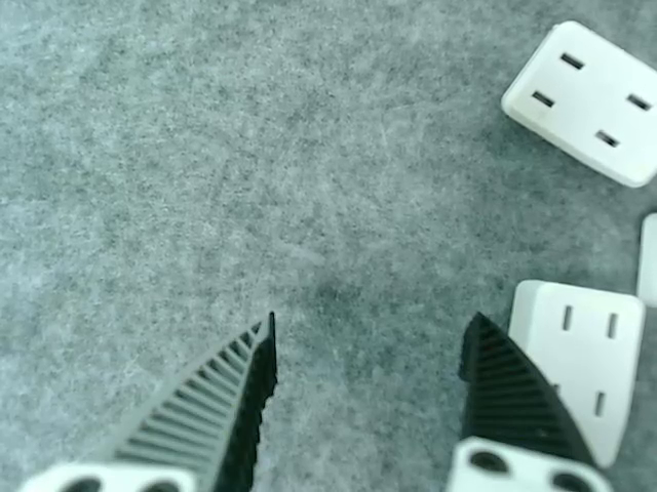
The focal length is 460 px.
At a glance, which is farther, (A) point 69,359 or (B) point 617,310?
(A) point 69,359

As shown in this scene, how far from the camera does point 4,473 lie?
0.147 m

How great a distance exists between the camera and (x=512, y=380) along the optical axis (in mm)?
93

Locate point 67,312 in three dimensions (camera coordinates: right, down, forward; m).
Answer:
(-0.085, 0.021, 0.152)

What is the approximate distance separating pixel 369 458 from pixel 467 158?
0.102 meters

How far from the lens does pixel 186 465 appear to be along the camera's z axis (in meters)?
0.075

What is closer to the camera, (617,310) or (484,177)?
(617,310)

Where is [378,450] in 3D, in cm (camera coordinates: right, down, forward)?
(1.6, 6.4, 14.6)

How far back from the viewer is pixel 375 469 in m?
0.145

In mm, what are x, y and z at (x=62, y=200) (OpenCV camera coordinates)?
(-89, -15, 156)

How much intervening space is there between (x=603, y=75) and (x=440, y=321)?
85 mm

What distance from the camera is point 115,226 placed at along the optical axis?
0.155 m

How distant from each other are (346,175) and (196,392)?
88 millimetres

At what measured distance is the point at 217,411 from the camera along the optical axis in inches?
3.48

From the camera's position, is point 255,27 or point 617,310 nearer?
point 617,310

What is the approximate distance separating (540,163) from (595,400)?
75mm

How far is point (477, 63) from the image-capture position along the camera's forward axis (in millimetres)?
160

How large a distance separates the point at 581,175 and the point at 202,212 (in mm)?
126

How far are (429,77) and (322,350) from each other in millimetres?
99

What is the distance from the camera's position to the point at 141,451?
0.252 ft

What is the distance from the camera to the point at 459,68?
16.0 centimetres
